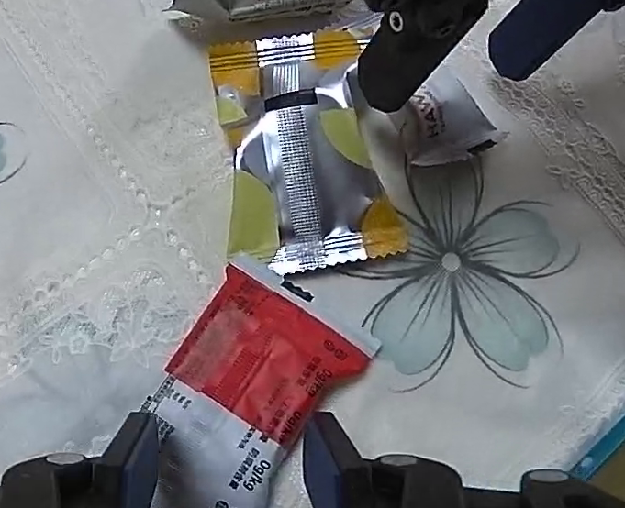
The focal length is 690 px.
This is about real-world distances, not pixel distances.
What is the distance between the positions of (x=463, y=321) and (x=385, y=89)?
73 mm

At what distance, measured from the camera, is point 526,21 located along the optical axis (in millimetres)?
194

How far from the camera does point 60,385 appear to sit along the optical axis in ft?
0.624

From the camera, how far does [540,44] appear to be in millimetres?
195

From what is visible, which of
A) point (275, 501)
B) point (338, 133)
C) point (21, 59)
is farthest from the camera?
point (21, 59)

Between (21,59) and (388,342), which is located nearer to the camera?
(388,342)

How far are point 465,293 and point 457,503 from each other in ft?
0.392

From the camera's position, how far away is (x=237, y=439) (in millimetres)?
183

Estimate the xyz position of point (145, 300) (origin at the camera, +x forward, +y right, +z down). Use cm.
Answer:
(20.1, -5.0, 1.4)

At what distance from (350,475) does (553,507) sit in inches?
1.44

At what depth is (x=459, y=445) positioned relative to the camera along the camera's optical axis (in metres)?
0.190

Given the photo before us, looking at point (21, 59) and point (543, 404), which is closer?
point (543, 404)

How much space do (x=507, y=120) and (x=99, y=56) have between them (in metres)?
0.147

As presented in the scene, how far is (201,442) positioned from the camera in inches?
7.20

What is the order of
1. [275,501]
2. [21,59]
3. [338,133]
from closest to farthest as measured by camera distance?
[275,501], [338,133], [21,59]

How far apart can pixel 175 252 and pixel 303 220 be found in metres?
0.041

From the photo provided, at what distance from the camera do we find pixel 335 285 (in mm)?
206

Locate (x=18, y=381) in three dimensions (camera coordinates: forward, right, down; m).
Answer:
(0.190, -0.087, 0.038)

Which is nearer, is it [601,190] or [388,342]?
[388,342]

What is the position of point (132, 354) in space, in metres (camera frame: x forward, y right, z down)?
(0.195, -0.052, 0.029)

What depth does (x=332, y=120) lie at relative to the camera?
20.4 cm

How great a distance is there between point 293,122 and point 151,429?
0.337 ft

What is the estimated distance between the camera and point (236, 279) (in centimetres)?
19.6
